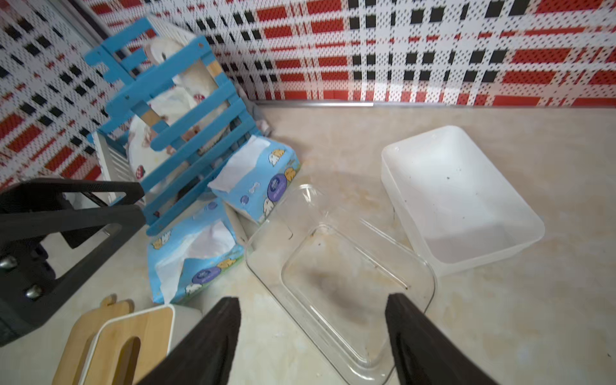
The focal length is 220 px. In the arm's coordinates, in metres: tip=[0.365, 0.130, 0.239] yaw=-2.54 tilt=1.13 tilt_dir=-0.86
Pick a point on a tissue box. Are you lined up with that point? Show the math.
Tissue box: pixel (253, 197)
Spot straight below the gripper: (350, 347)
Gap right in the picture ≈ -0.135 m
Gap up in the picture ≈ 0.190 m
Picture right, in the arm's axes = (cos(yaw), sin(yaw)) = (cos(-2.54), sin(-2.54)) = (-0.824, -0.566)
Picture up, in the arm's axes = (-sin(yaw), cos(yaw)) = (0.566, -0.824)
Move = gap right × picture right + gap up × picture up = -0.135 × (-0.824, -0.566) + 0.190 × (0.566, -0.824) = (0.219, -0.080) m
Goal = tip + move = (0.365, 0.130) + (0.219, -0.080) = (0.584, 0.050) m
Length of the move = √(0.219² + (-0.080)²) = 0.233 m
Lined up (within 0.02 m)? 0.233 ≥ 0.02, so no
